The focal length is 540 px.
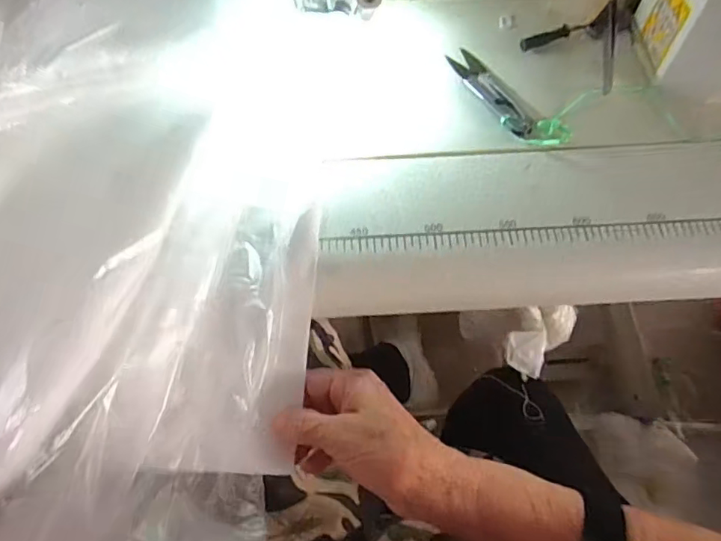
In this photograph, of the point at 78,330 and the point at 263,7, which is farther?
the point at 263,7

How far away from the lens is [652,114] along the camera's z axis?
396mm

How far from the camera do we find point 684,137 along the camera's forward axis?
385 mm

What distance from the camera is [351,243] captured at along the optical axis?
1.165 ft

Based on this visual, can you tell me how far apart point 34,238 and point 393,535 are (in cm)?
31.8

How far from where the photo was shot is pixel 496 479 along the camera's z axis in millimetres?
296

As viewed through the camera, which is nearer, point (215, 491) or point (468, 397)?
point (215, 491)

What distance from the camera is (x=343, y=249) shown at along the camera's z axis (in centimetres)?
35.4

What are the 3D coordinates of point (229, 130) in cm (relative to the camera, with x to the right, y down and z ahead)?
(-8.8, -9.4, 35.9)

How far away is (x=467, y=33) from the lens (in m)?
0.441

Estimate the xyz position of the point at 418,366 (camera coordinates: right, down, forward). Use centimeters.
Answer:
(9.2, 15.2, 84.9)

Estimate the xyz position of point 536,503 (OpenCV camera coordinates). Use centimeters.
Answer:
(9.4, 12.5, 28.9)

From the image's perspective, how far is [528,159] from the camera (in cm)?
38.2

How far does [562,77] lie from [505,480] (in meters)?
0.302

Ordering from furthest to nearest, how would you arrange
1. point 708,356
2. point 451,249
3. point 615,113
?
point 708,356 → point 615,113 → point 451,249

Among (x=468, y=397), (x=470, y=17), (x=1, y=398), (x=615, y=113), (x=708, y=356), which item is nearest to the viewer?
(x=1, y=398)

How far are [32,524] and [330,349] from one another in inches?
15.47

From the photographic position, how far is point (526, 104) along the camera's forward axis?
40.4cm

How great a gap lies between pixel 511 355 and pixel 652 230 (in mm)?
198

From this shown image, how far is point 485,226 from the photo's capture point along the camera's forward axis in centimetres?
35.8

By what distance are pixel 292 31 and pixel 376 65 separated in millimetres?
69

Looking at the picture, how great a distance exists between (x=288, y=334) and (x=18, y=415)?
0.488 feet

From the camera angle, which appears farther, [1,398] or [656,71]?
[656,71]
